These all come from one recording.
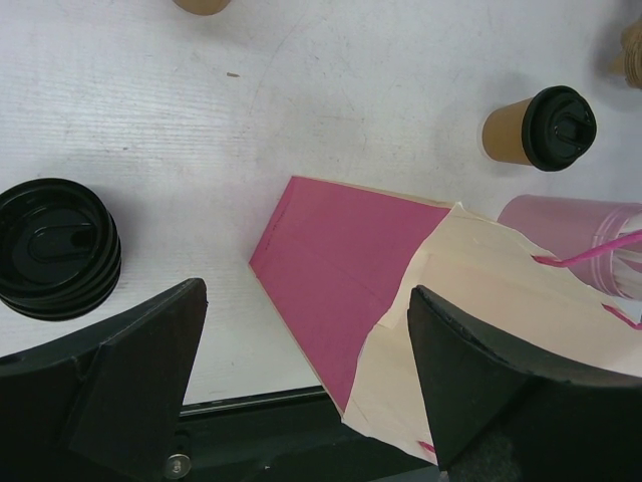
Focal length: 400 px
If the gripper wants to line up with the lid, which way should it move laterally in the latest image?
Left
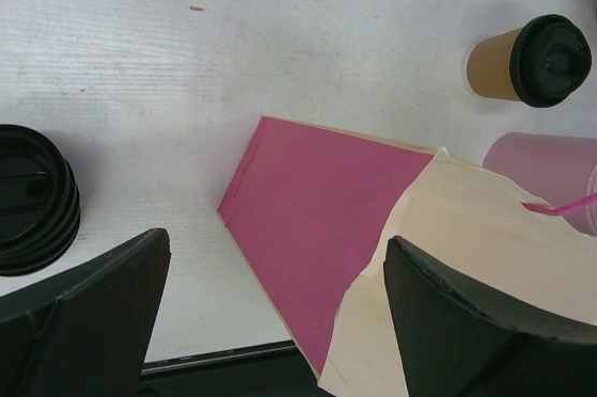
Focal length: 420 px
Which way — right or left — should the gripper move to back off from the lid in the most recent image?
Left
